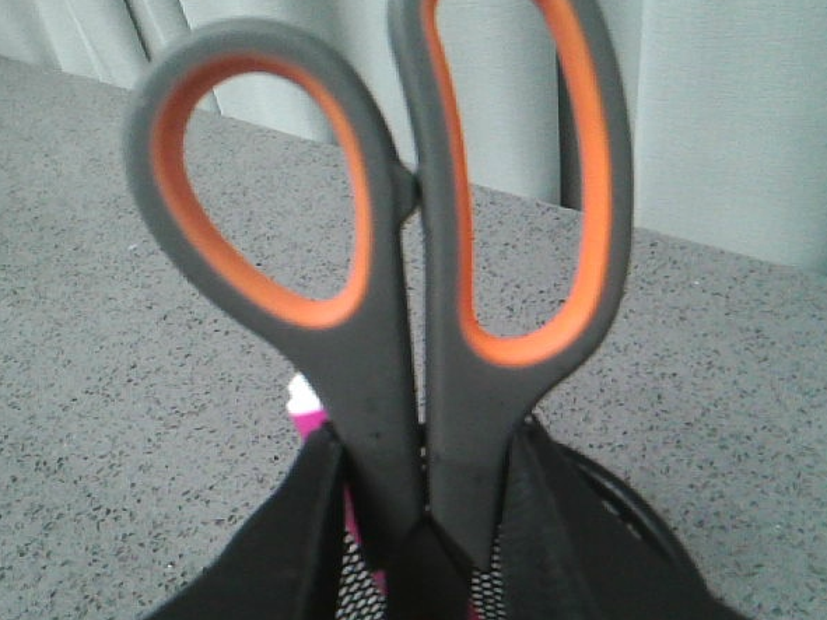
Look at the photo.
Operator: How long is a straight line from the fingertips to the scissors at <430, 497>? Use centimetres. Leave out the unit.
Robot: 0.9
